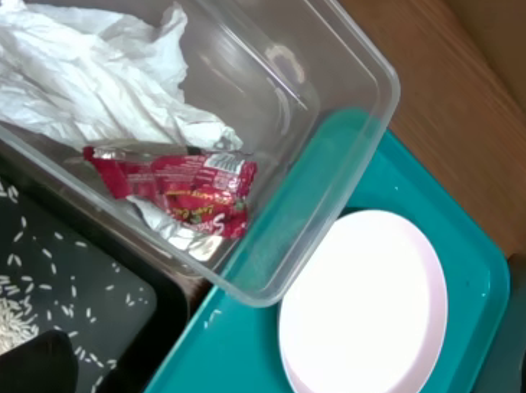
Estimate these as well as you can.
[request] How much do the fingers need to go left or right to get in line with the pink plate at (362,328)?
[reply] right by 2.1in
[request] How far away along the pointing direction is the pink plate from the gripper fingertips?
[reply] roughly 10.0in
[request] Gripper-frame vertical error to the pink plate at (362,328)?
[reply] down by 8.9in
